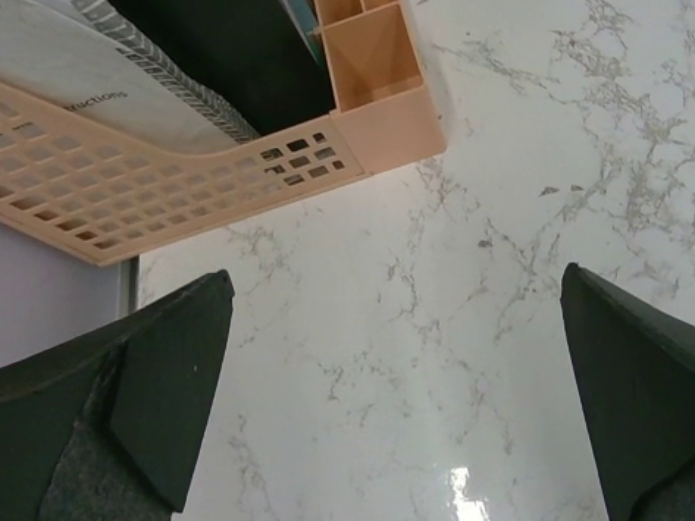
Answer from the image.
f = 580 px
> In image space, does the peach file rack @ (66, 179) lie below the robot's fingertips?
no
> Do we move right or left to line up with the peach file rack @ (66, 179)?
left
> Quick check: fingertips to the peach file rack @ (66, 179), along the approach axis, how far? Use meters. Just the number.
0.184
